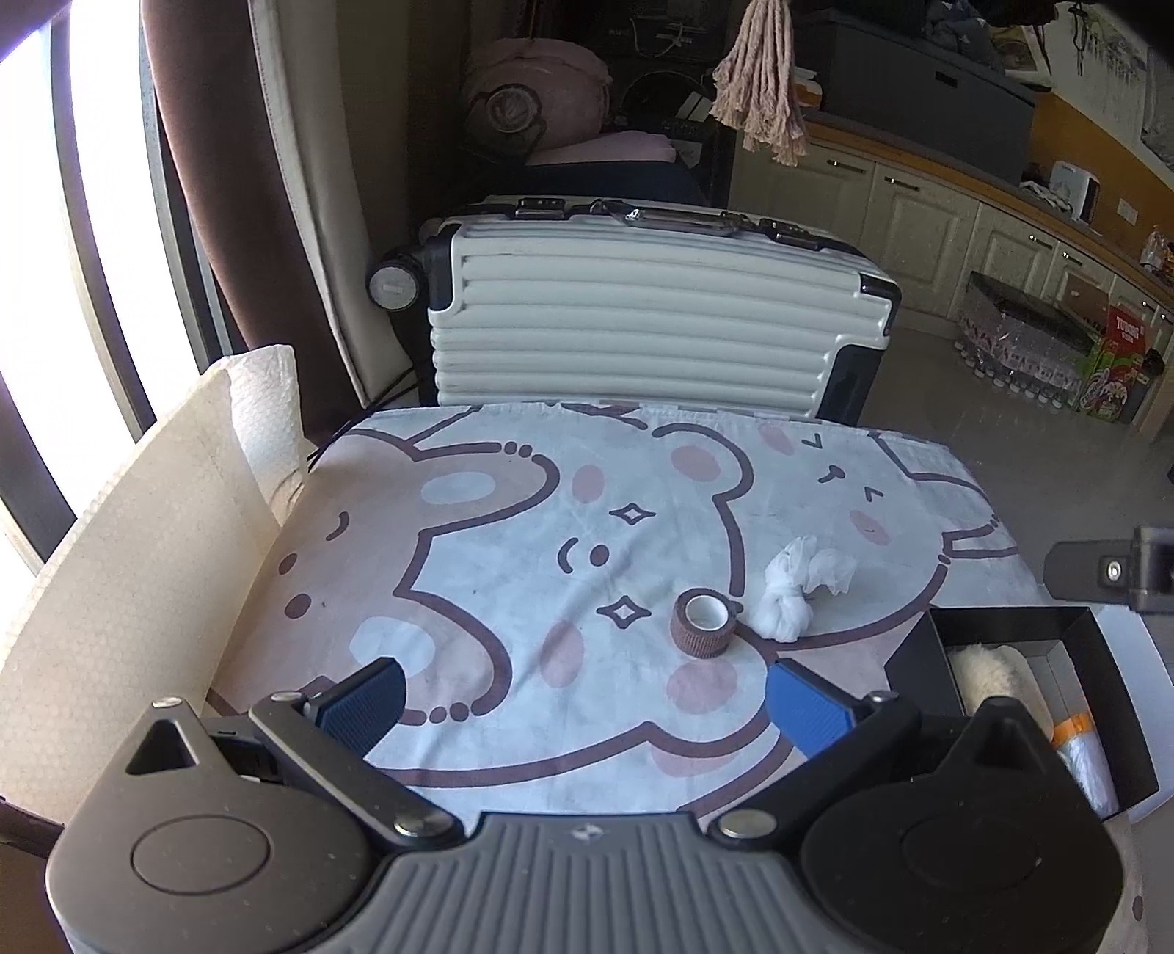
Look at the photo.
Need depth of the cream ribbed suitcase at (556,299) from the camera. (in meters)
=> Approximately 0.485 meters.
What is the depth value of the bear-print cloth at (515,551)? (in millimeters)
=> The camera is 429 millimeters from the bear-print cloth at (515,551).
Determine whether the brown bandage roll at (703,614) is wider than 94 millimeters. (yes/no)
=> No
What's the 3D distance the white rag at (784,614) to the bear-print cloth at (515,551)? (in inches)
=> Best guess: 8.2 inches.
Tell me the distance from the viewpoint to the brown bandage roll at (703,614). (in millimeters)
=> Roughly 377 millimeters.
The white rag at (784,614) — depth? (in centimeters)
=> 36.1 centimeters or so.
